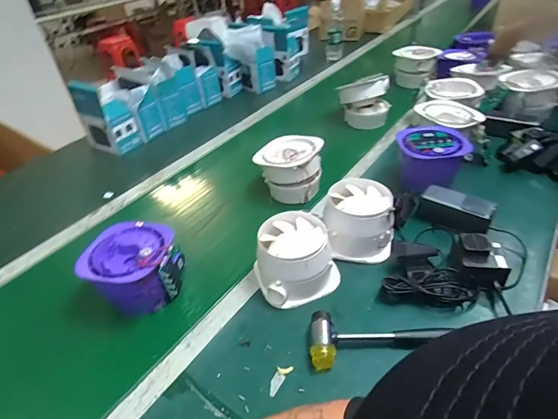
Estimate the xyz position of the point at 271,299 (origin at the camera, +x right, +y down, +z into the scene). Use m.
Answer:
(-0.013, 0.149, 0.607)

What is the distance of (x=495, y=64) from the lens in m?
1.066

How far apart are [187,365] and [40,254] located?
42.9 cm

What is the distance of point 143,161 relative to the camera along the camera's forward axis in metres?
1.209

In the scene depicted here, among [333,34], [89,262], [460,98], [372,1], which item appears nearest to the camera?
[89,262]

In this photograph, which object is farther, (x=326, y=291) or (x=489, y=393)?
(x=326, y=291)

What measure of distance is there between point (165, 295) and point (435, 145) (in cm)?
60.5

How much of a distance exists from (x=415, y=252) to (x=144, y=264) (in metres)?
0.446

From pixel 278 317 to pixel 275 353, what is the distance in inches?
2.57

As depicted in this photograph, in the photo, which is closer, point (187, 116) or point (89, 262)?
point (89, 262)

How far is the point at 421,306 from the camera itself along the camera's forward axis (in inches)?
22.89

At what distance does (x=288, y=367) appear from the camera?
20.67 inches

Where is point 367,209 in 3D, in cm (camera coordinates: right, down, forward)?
(17.3, 0.1, 72.3)

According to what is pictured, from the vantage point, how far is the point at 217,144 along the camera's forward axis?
1.040 metres

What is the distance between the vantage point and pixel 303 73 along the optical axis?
1693 millimetres

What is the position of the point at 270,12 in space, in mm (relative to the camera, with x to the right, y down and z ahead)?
(-34, -781, 1461)

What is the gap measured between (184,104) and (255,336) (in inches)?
33.40

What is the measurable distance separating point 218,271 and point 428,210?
98.2 centimetres

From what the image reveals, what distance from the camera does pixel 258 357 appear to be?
1.780 ft

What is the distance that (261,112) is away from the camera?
3.805 ft

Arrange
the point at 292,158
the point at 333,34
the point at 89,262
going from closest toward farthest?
the point at 89,262, the point at 292,158, the point at 333,34

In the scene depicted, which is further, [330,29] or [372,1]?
[372,1]

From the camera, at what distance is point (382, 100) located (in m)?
1.099
